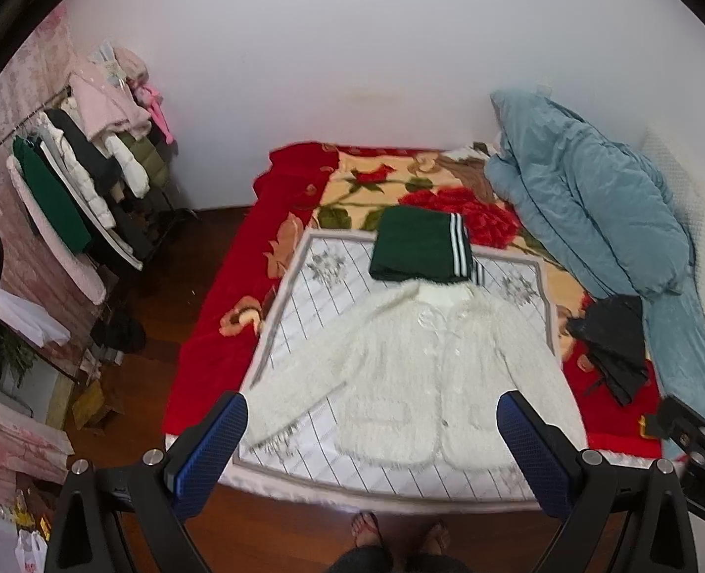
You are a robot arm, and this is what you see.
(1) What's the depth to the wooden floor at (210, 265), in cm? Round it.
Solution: Approximately 165 centimeters.
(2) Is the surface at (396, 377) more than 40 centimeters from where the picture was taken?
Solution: Yes.
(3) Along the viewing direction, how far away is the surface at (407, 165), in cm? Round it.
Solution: Approximately 127 centimeters.
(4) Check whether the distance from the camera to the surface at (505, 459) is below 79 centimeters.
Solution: Yes.
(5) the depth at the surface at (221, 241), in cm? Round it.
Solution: Approximately 175 centimeters.
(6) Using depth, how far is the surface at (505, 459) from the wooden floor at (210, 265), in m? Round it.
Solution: Approximately 1.69 meters.
